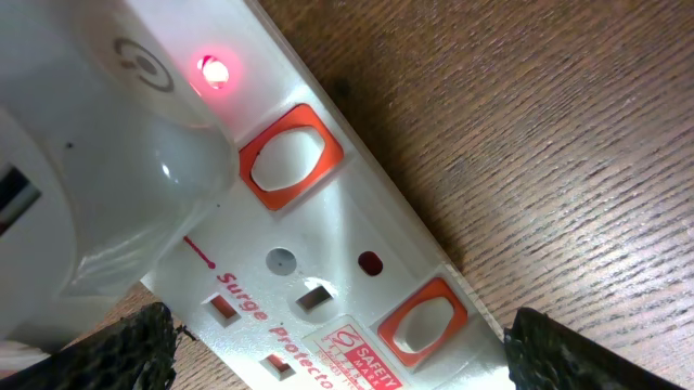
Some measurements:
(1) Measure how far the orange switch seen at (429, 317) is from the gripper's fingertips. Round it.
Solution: ~2 centimetres
